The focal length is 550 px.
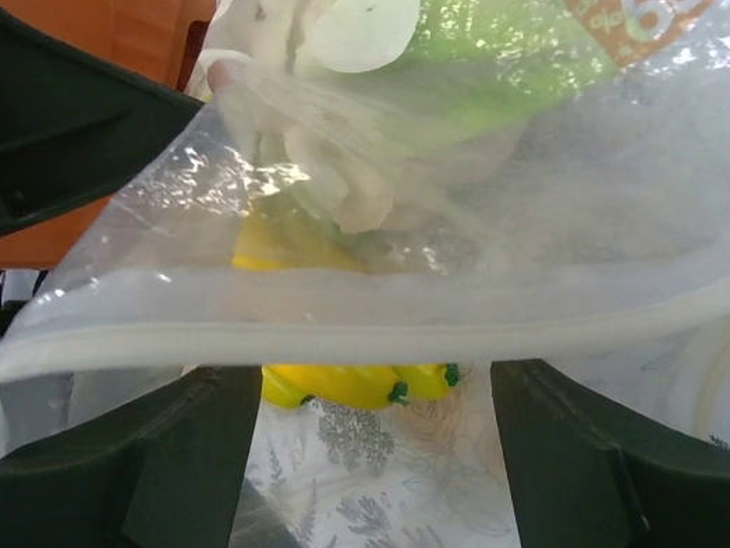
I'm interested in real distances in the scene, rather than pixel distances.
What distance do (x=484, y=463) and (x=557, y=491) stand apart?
112 millimetres

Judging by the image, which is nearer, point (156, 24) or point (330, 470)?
point (330, 470)

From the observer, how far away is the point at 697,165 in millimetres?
156

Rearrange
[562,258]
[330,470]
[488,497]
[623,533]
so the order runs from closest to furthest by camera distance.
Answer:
[623,533] < [562,258] < [488,497] < [330,470]

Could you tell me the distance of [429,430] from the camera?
221 millimetres

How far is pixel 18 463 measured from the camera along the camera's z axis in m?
0.067

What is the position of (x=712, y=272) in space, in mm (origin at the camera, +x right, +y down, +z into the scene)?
(94, 0, 145)

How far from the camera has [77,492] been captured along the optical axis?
62mm

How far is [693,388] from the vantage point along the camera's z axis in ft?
0.507

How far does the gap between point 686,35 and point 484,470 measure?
159mm

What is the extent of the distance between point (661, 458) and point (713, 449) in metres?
0.012

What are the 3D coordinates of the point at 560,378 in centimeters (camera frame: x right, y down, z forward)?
(4.0, 2.1, 11.1)

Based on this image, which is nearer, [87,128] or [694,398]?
[694,398]

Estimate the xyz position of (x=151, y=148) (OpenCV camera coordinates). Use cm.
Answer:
(-7.5, -4.4, 19.4)

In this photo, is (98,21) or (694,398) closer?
(694,398)

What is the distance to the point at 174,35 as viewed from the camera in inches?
13.51

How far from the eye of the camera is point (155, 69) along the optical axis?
1.117 ft

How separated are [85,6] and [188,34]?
6.7 centimetres

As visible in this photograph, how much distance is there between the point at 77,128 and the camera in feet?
0.592

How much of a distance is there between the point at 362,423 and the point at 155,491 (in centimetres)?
17.2

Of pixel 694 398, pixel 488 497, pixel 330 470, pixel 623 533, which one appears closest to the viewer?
pixel 623 533

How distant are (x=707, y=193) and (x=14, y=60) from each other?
211 mm

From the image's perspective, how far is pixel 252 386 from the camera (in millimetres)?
141
